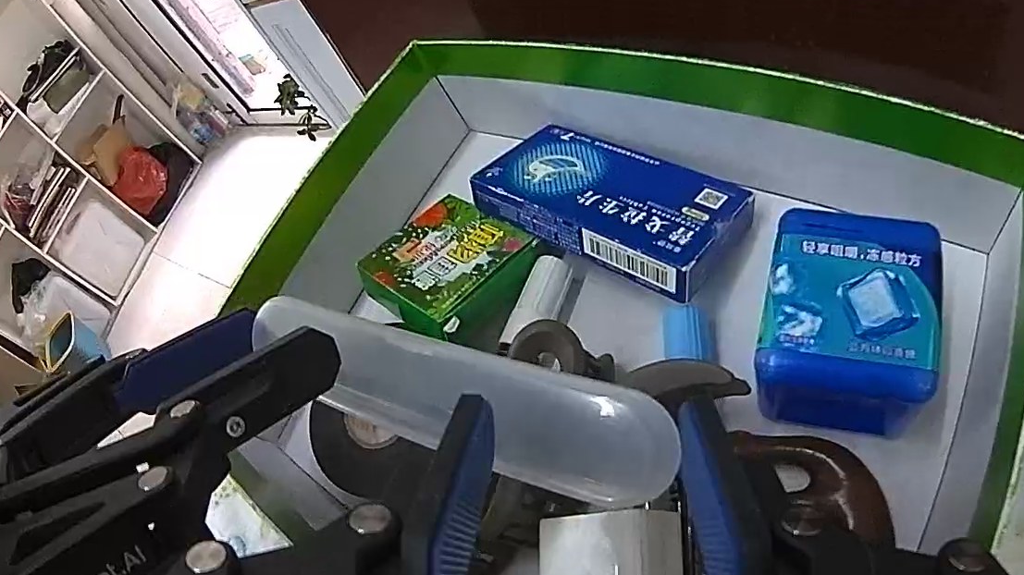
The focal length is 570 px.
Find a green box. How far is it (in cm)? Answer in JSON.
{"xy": [453, 267], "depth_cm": 22.3}
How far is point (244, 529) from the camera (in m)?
0.221
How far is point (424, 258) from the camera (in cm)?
22.9
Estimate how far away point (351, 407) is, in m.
0.151
